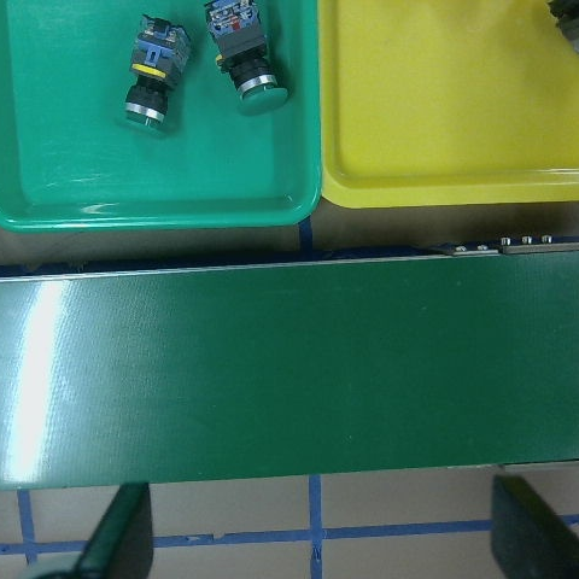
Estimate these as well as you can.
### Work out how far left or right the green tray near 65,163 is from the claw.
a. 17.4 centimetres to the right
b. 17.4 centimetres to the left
b

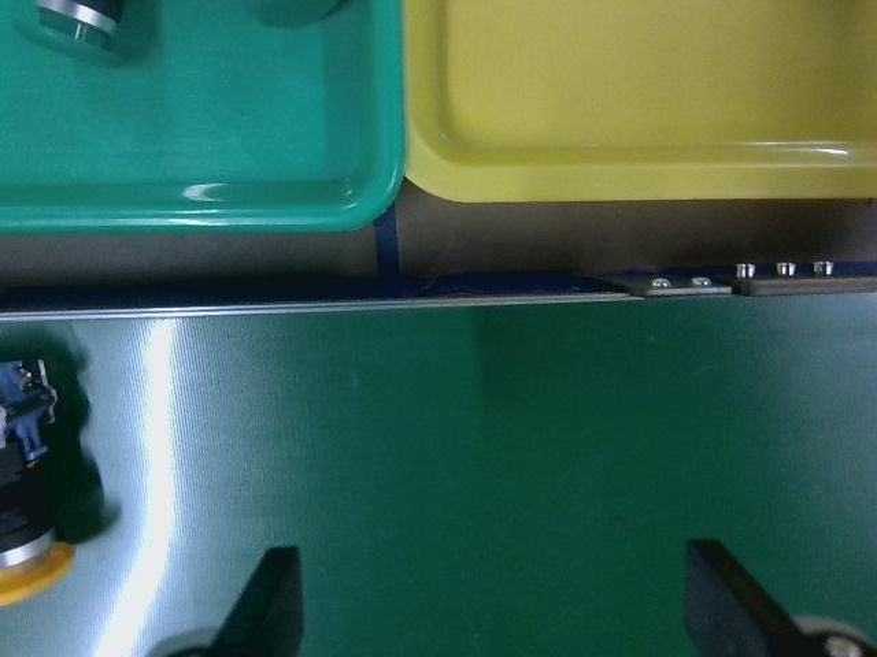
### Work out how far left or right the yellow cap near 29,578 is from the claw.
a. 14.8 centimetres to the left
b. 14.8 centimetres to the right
a

